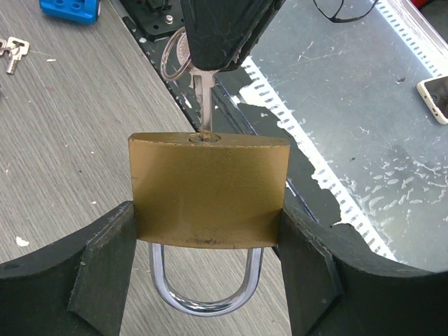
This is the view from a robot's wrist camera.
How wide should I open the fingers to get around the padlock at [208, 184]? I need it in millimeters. 65 mm
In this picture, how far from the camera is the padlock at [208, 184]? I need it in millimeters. 127 mm
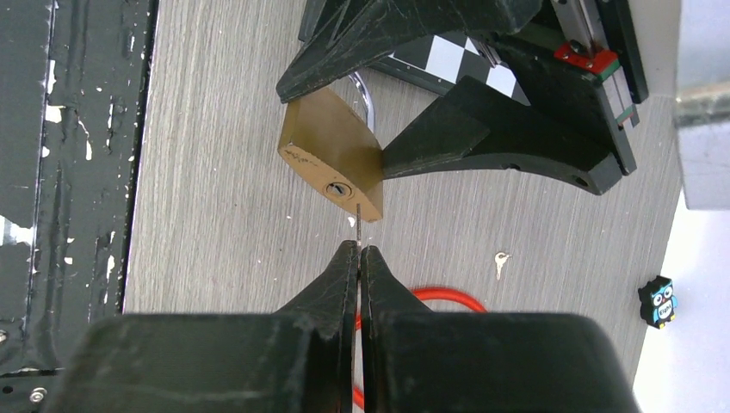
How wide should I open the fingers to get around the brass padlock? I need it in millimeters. 68 mm
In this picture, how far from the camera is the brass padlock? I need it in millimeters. 170 mm
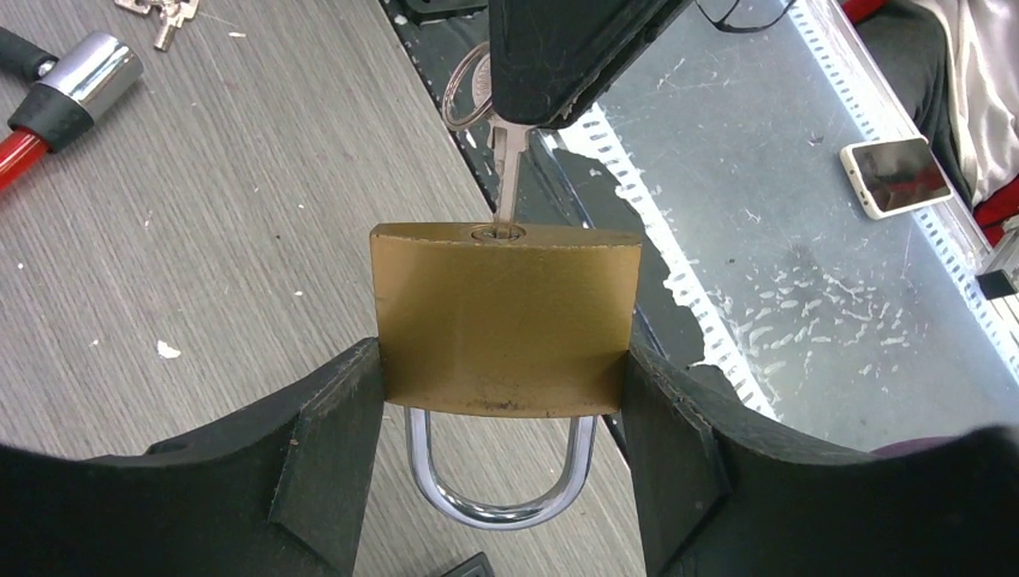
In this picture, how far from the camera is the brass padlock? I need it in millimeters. 127 mm
